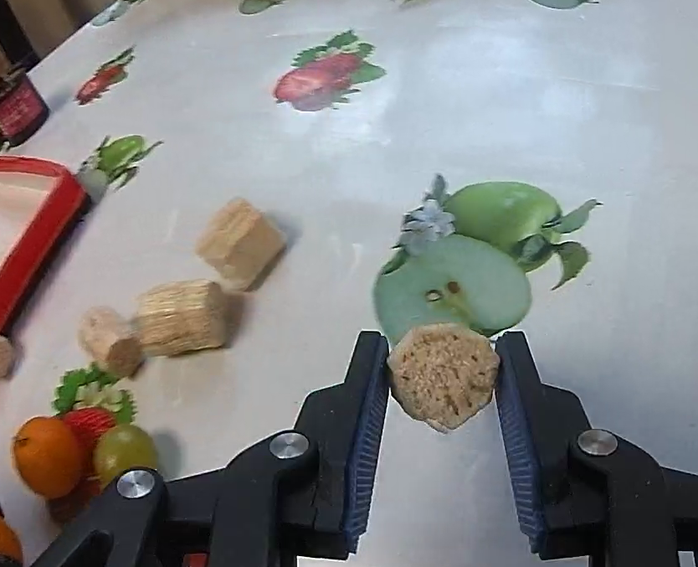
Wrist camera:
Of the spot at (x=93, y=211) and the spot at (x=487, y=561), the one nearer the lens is the spot at (x=487, y=561).
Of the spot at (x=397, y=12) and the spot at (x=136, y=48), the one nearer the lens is the spot at (x=397, y=12).
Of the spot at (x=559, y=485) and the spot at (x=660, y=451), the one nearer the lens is the spot at (x=559, y=485).
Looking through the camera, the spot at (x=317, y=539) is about 3.1 inches away.
